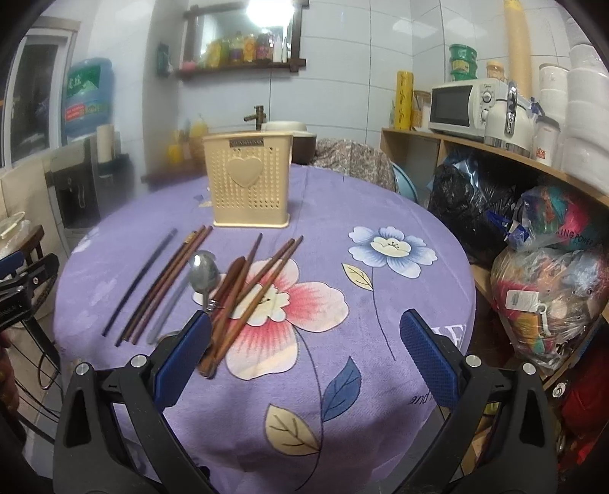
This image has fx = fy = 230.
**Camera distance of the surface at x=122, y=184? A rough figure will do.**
90 cm

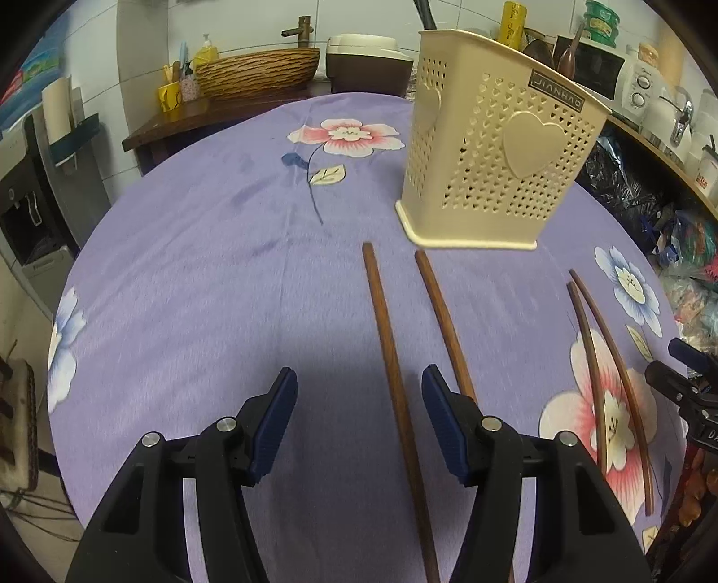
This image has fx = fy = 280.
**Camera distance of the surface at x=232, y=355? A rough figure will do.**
13 cm

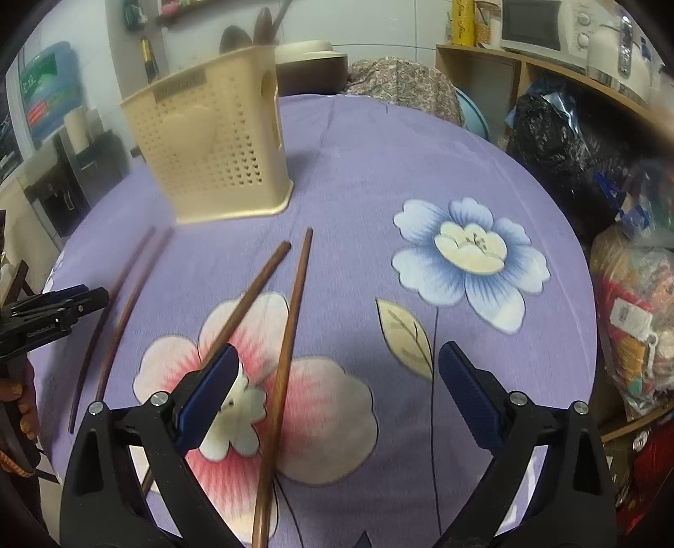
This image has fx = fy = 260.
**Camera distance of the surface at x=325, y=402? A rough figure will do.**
13 cm

